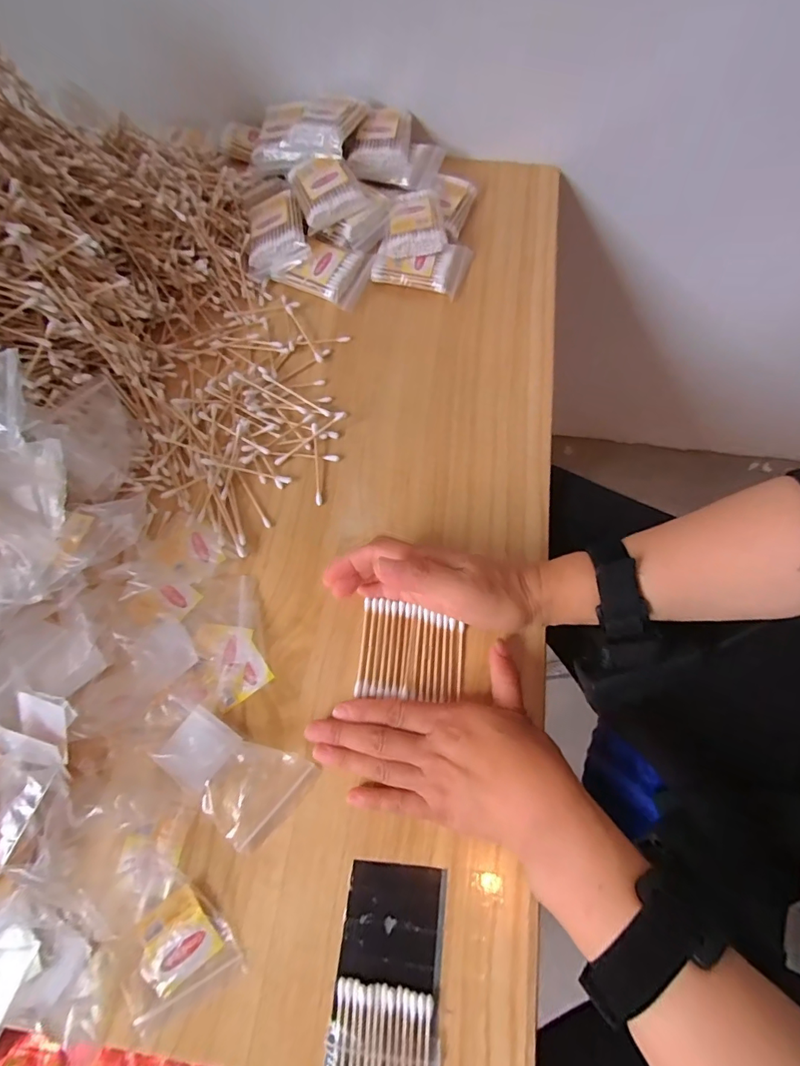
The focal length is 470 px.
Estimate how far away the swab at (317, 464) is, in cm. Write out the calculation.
Opposite edges: (316, 423), (320, 506)
Actual size: about 6.9 cm
Size in the image = sqrt((320 - 316)^2 + (506 - 423)^2) = 83 px
Depth = focal length * actual size / size in the image = 470 * 6.9 / 83 = 39.1 cm
